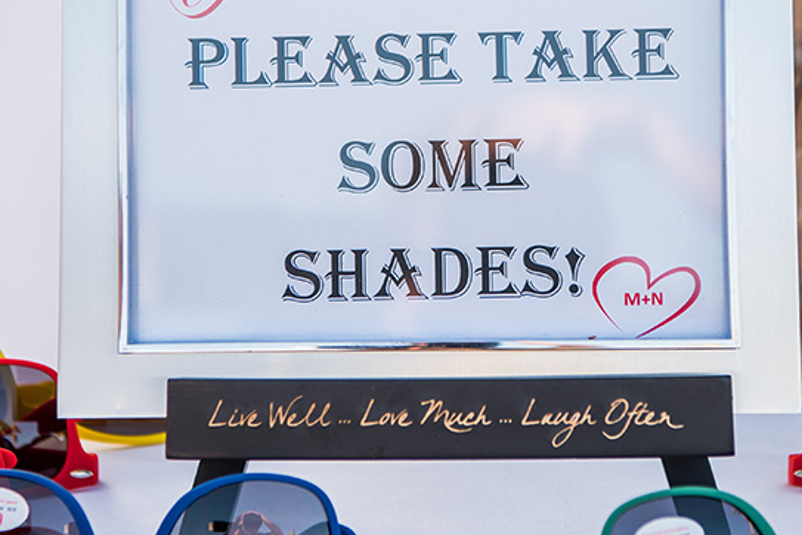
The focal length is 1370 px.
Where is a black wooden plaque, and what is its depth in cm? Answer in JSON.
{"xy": [449, 416], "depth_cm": 53.2}
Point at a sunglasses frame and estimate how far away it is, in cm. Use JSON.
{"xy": [696, 494], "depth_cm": 48.8}
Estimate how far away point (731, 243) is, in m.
0.536
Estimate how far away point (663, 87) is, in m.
0.544
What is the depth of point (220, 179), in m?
0.552
